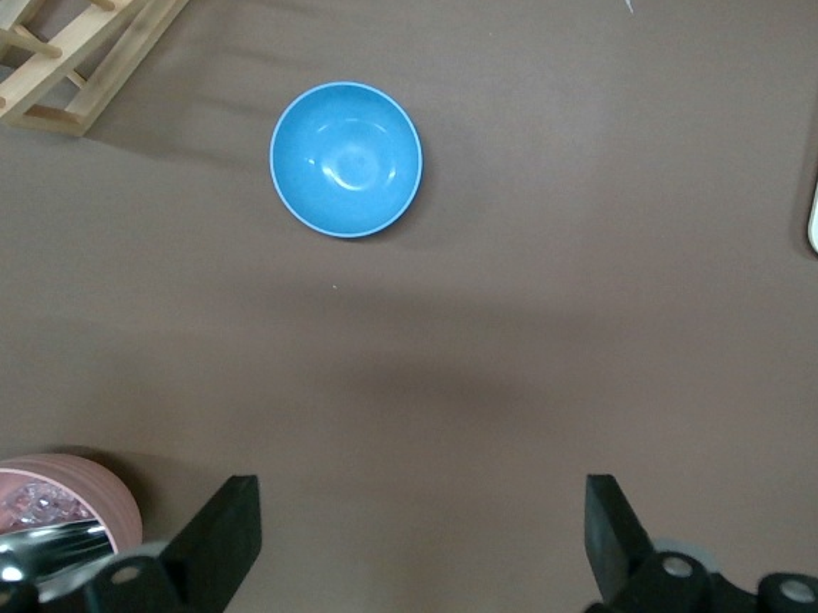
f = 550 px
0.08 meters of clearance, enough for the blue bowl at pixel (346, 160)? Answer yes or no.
no
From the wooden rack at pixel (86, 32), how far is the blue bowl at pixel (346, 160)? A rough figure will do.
0.23 meters
